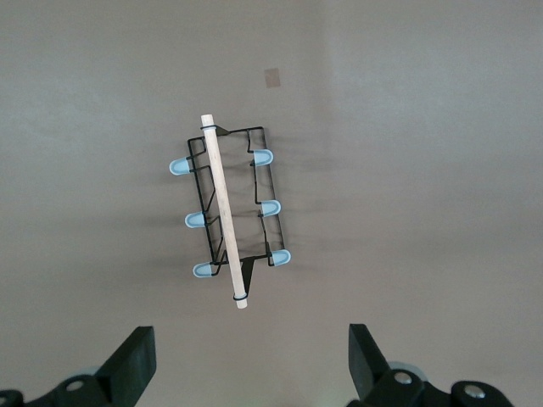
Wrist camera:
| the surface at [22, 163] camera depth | 22in. |
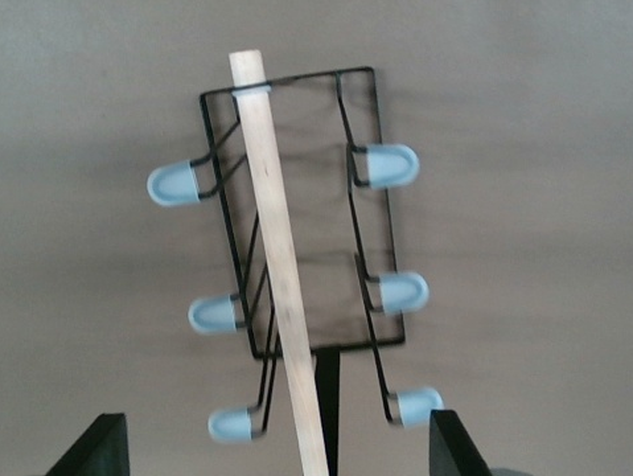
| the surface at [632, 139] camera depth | 15in. |
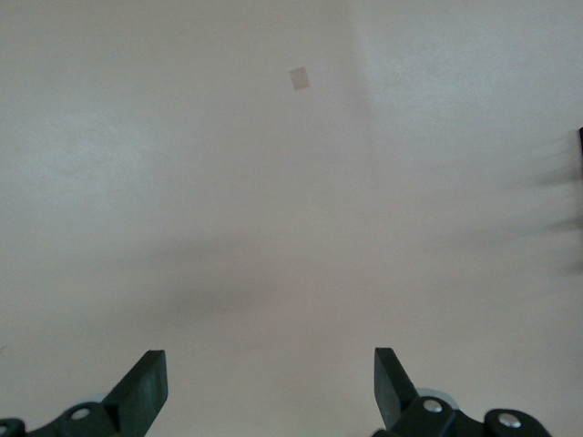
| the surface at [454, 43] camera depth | 20in. |
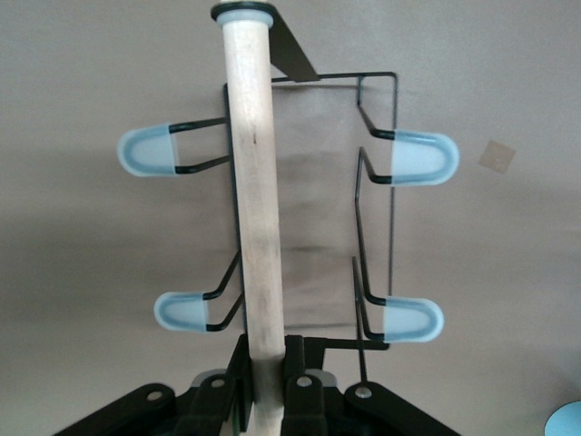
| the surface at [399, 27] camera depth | 11in. |
